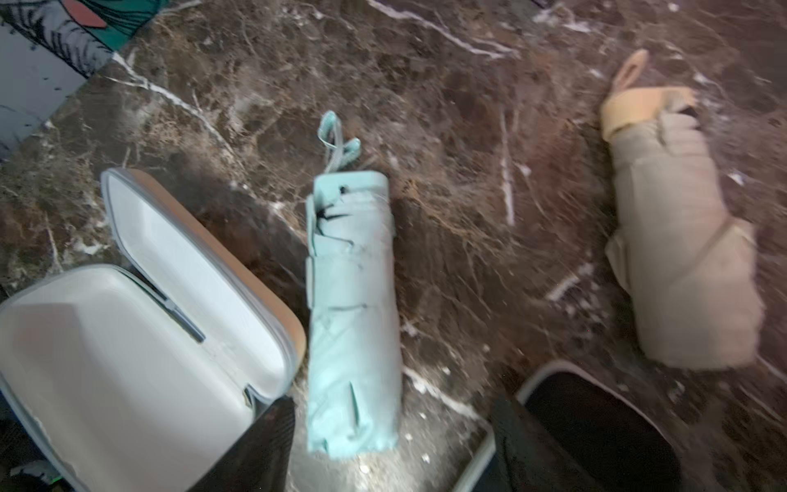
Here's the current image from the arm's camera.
The mint umbrella near (353, 314) has a depth from the camera of 163 mm.
The tan umbrella near (681, 255) has a depth from the camera of 153 mm.
The object referred to as the mint umbrella near (353, 314) is roughly 201 mm long.
The mint umbrella near (353, 314) has a width of 55 mm.
As the crow flies, the tan umbrella near (681, 255) to the mint umbrella near (353, 314) is 187 mm.
